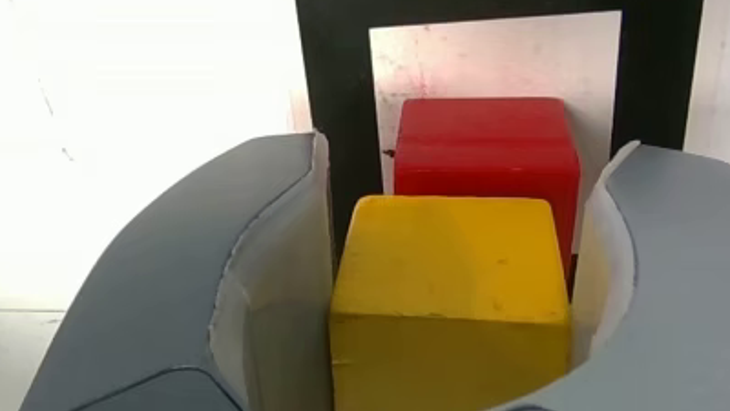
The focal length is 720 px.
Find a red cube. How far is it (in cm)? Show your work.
Position in the image: (499, 147)
Edge pixels: (395, 186), (577, 186)
Size in pixels = 577 - 395 = 182 px
Physical size: about 3.8 cm
Depth = focal length * physical size / size in pixels = 720 * 3.8 / 182 = 15.0 cm
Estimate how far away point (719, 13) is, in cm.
16.8
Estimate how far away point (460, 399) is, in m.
0.117
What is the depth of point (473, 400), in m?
0.117
